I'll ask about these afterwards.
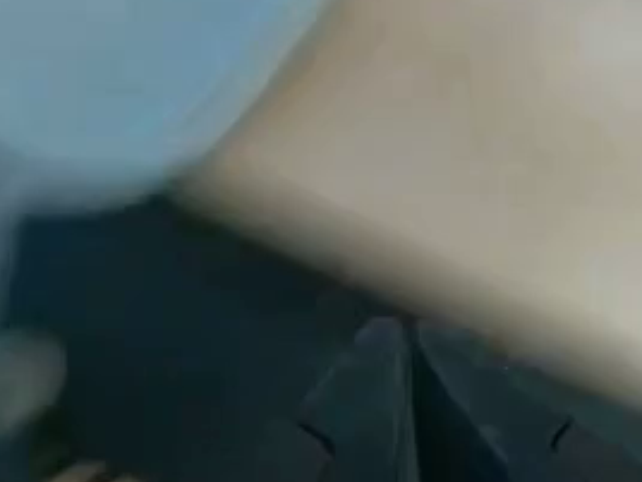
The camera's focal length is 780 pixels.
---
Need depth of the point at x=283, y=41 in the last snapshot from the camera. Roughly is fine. The camera is 16 cm from the point at x=283, y=41 in the last snapshot.
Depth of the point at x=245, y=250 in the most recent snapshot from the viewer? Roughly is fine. 17 cm from the camera.
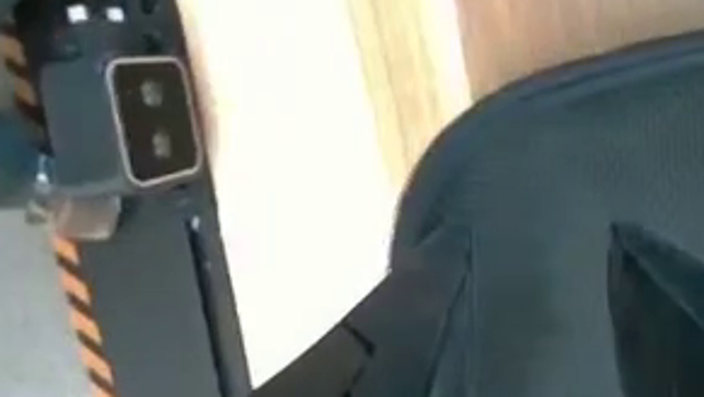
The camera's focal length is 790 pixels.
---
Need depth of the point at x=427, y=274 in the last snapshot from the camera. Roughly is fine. Roughly 9 cm.
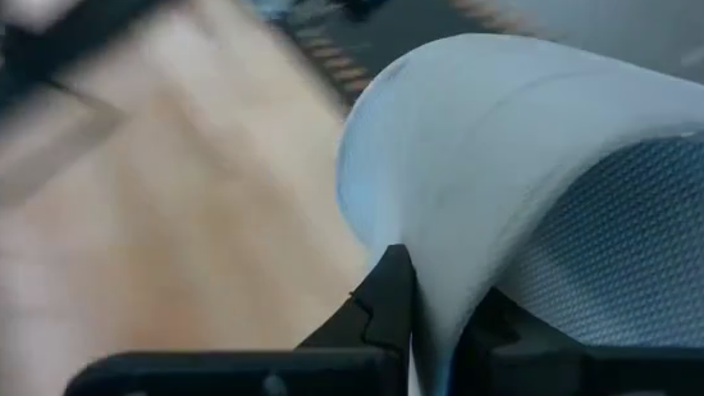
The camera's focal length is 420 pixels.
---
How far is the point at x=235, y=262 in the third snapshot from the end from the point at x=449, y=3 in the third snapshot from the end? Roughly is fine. They're about 7 cm apart.
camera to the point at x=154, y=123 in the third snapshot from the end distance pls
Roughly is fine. Roughly 17 cm from the viewpoint.
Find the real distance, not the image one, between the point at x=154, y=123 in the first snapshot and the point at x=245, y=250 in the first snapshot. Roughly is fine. approx 3 cm
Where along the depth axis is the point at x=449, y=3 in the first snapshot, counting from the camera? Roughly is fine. 15 cm, roughly.
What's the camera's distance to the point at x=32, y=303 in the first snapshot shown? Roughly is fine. Approximately 18 cm.
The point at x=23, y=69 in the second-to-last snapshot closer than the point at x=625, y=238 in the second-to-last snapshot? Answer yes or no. No.
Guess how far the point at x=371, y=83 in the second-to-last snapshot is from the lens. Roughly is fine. About 29 cm from the camera.
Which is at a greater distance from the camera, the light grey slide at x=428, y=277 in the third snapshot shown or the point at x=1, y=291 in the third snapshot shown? The point at x=1, y=291 in the third snapshot shown is the more distant one.
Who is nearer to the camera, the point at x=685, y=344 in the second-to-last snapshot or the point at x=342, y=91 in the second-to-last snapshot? It's the point at x=685, y=344 in the second-to-last snapshot.
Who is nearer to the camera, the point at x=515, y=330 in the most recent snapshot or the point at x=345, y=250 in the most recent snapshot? Going with the point at x=515, y=330 in the most recent snapshot.
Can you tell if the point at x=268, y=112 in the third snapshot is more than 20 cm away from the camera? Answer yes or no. Yes.
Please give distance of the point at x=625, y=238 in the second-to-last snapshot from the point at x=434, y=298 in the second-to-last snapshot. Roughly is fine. The distance is about 3 cm.
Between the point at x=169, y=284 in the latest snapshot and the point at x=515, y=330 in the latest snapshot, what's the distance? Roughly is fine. Around 30 cm.
